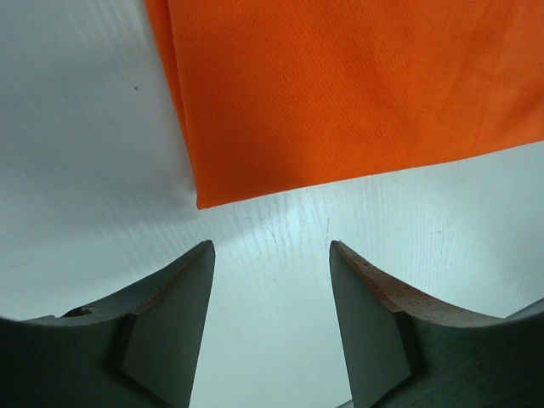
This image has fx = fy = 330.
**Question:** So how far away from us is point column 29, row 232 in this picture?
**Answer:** about 5.1 inches

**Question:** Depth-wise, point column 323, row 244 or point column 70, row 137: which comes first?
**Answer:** point column 70, row 137

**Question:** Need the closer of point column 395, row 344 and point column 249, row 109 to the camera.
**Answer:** point column 395, row 344

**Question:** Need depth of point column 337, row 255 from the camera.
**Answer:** about 5.2 inches

